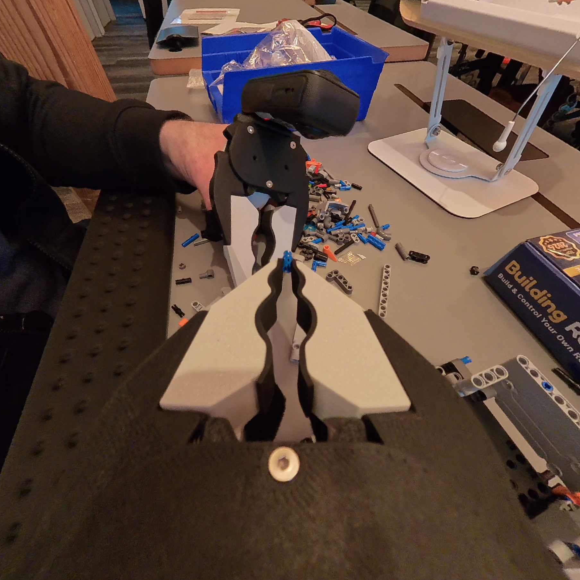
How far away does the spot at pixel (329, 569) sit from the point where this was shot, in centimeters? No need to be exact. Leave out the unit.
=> 4
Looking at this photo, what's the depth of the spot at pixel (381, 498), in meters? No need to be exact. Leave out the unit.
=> 0.05
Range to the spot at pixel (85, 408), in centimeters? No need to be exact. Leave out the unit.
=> 19
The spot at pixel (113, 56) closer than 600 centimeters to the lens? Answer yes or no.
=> Yes
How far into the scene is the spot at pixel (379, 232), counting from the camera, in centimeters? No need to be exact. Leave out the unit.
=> 32
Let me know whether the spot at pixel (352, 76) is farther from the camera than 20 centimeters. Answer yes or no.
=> Yes
